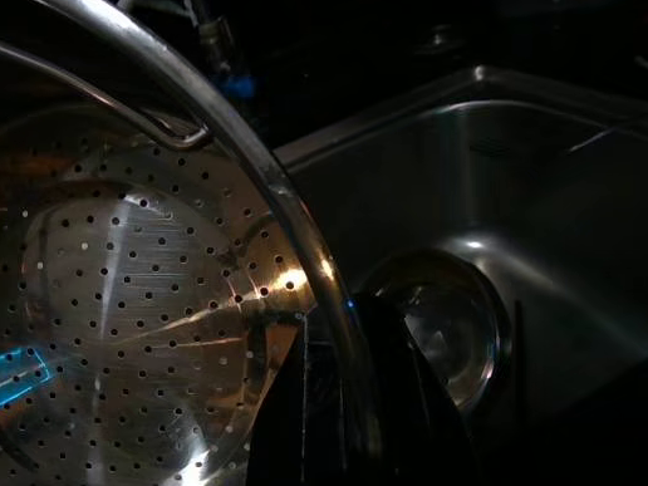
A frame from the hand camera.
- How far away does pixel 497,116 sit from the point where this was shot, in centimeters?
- 51 centimeters or so.
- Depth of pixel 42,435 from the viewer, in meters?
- Estimated at 0.15 meters.
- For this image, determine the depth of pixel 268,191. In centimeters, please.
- Roughly 7 centimeters.
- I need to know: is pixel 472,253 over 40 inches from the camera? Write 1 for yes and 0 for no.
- 0
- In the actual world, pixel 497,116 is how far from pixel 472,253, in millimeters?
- Straight line: 151 millimeters.
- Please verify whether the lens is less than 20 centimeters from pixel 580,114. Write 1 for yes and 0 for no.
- 0
